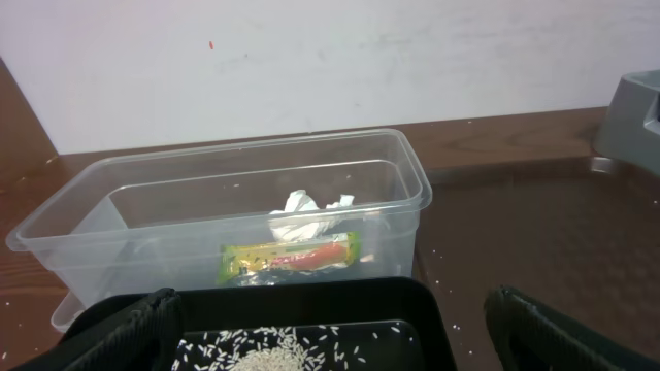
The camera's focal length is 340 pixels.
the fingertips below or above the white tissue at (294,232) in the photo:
below
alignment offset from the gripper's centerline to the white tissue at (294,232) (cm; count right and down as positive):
[-2.8, 6.5]
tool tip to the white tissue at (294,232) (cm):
15.0
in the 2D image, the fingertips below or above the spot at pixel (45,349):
above
